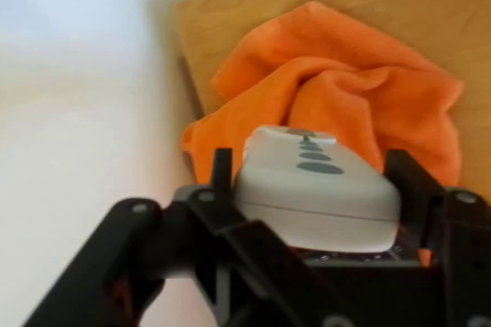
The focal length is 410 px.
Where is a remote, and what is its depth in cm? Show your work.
Pixel: (319, 198)
Endpoints: (236, 177), (400, 206)
Size in the image = sqrt((400 - 236)^2 + (206 - 177)^2) = 167 px
Physical size ≈ 5.7 cm
Distance = focal length * physical size / size in the image = 410 * 5.7 / 167 = 14.0 cm
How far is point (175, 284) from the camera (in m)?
0.49
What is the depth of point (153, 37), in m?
0.53
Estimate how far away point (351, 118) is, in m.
0.34
